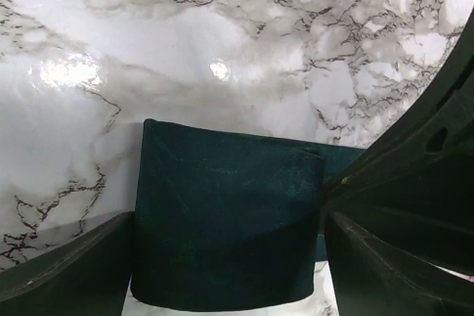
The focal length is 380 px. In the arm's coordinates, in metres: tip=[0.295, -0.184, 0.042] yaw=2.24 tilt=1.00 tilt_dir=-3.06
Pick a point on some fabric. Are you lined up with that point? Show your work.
Fabric: pixel (228, 203)
Going straight down, the gripper lands at: (228, 222)
Offset right in the image ≈ -0.008 m
Offset up in the image ≈ 0.010 m
Image right, in the arm's axes = (cos(yaw), sin(yaw)) = (cos(2.24), sin(2.24)) = (-0.620, 0.784)
Image up, in the arm's axes = (-sin(yaw), cos(yaw)) = (-0.784, -0.620)
Move = offset right * image right + offset up * image up = -0.008 * (-0.620, 0.784) + 0.010 * (-0.784, -0.620) = (-0.003, -0.012) m
Target = tip + move = (0.295, -0.184) + (-0.003, -0.012) = (0.292, -0.196) m
Length of the move = sqrt((-0.003)^2 + (-0.012)^2) = 0.012 m
Lined up (within 0.02 m)? 0.012 < 0.02, so yes
